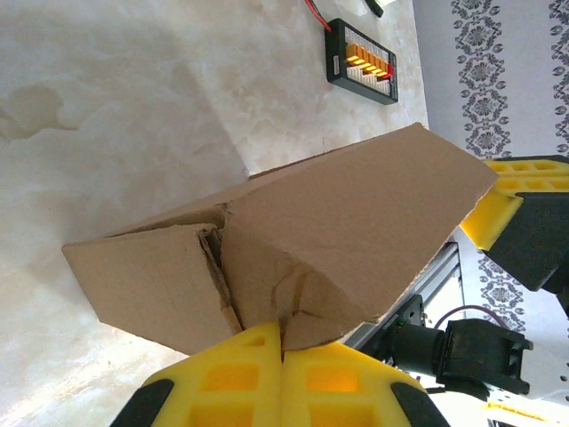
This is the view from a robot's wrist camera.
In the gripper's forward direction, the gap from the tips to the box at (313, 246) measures 0.7 cm.
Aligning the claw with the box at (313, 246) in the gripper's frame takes 0.8 cm to the right and 2.6 cm up.
